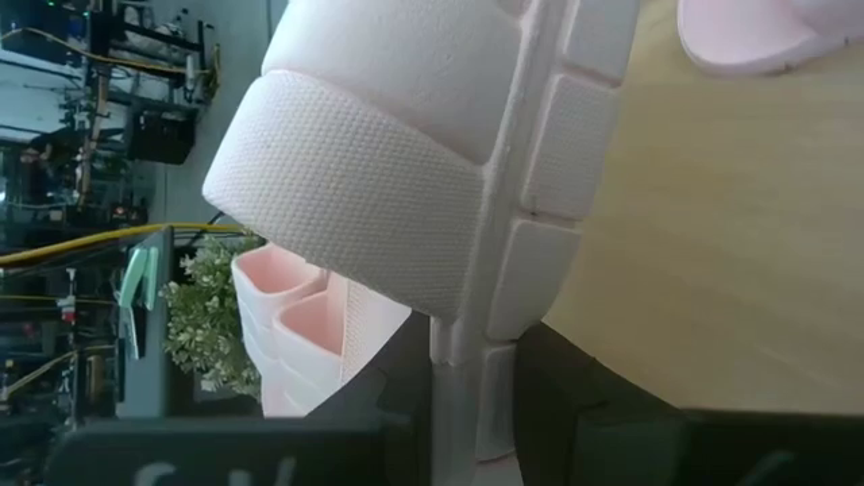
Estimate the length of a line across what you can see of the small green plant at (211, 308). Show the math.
Physical size ≈ 15.5 cm
Opposite edges: (209, 389), (214, 238)
Apparent size = √((214 - 209)² + (389 - 238)²) = 151 px
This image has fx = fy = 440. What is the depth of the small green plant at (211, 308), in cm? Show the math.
Distance from the camera = focal length · physical size / apparent size = 440 · 15.5 / 151 = 45.2 cm
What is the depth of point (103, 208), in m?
4.565
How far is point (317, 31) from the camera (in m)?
0.075
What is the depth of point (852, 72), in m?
0.228
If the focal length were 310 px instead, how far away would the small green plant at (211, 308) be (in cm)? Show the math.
Distance from the camera = focal length · physical size / apparent size = 310 · 15.5 / 151 = 31.8 cm
